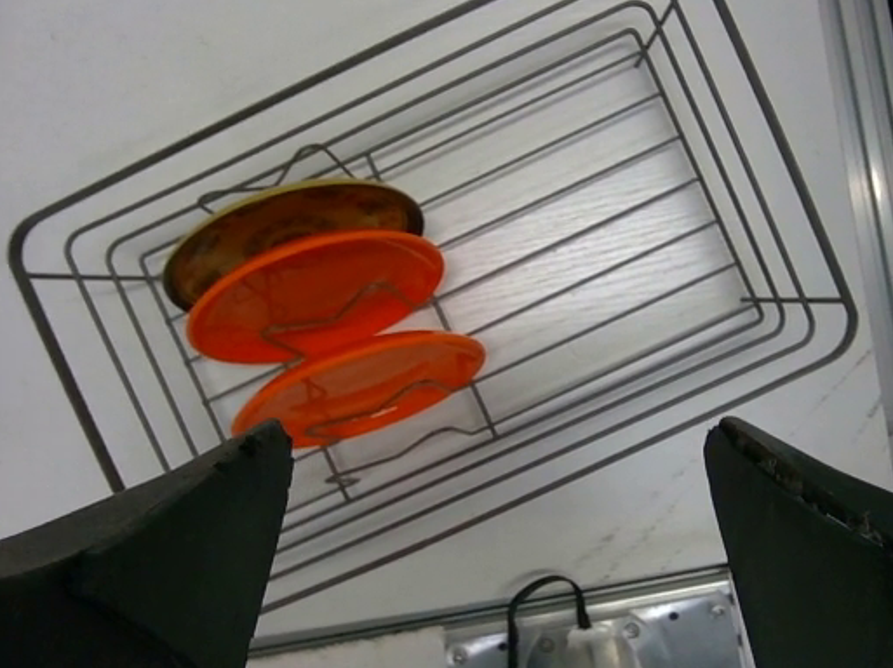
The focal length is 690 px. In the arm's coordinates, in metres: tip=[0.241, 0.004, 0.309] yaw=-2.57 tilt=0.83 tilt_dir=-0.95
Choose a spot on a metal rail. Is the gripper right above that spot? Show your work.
Metal rail: at (890, 166)
Where the gripper would land: (526, 352)
Offset right in the image ~ 0.254 m
Offset up in the image ~ 0.128 m
Image right, in the arm's axes = (cos(yaw), sin(yaw)) = (cos(-2.57), sin(-2.57)) = (-0.841, -0.541)
Image up, in the arm's axes = (-sin(yaw), cos(yaw)) = (0.541, -0.841)
Move = offset right * image right + offset up * image up = 0.254 * (-0.841, -0.541) + 0.128 * (0.541, -0.841) = (-0.144, -0.245) m
Target = tip + move = (0.241, 0.004) + (-0.144, -0.245) = (0.097, -0.241) m
Length of the move = sqrt((-0.144)**2 + (-0.245)**2) = 0.284 m
Lined up (within 0.02 m)? 0.284 >= 0.02, so no
